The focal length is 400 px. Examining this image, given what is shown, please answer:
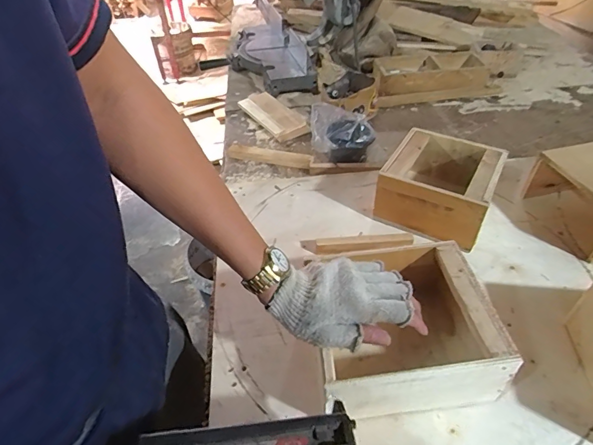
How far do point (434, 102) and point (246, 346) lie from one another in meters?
0.819

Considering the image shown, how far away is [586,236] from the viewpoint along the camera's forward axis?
63.5 cm

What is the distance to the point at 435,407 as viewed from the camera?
45.5cm

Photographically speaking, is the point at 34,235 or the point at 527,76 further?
the point at 527,76

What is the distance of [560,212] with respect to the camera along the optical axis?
0.687 m

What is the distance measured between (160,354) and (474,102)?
951mm

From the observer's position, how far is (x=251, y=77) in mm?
1185

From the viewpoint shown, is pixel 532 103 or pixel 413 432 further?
pixel 532 103

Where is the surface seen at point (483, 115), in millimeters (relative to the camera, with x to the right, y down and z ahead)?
(458, -261, 974)

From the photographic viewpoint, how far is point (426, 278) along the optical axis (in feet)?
1.771

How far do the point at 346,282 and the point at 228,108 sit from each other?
2.629 feet

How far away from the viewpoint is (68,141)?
10.33 inches

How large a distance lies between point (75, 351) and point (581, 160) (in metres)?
0.717

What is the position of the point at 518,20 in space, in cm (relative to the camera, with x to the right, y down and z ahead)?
(73.1, -66.5, 131.2)

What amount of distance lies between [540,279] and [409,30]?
93.8 cm

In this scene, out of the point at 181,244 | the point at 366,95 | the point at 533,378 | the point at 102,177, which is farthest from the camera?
the point at 181,244

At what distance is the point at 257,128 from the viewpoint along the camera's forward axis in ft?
3.258

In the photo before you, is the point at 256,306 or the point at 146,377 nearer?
the point at 146,377

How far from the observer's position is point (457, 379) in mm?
415

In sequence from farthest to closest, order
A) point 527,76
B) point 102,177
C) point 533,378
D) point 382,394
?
point 527,76, point 533,378, point 382,394, point 102,177

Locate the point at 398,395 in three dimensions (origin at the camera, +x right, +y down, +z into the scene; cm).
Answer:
(10.7, 18.3, 41.9)

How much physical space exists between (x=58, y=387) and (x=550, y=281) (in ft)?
2.043

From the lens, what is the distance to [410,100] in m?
1.055
